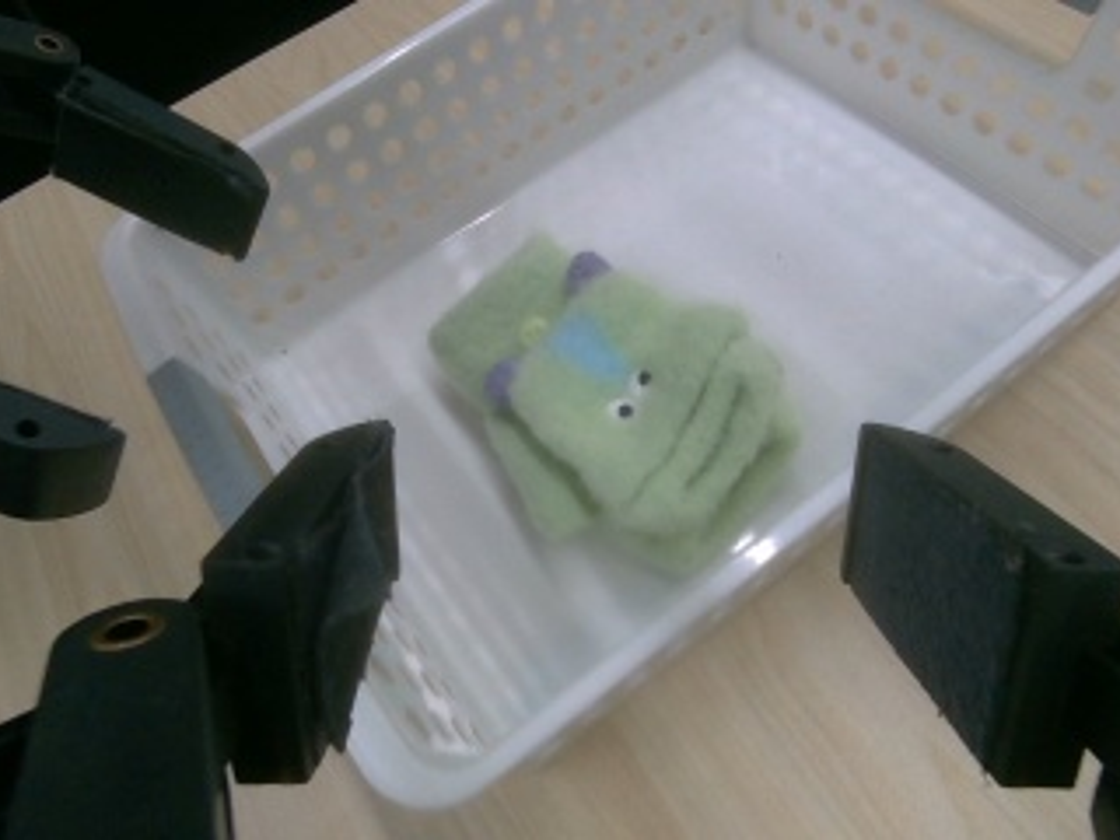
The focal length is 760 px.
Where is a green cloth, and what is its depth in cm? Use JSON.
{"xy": [621, 383], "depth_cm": 23.4}
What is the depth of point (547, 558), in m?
0.253
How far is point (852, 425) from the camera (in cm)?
25.6
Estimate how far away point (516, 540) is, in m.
0.258
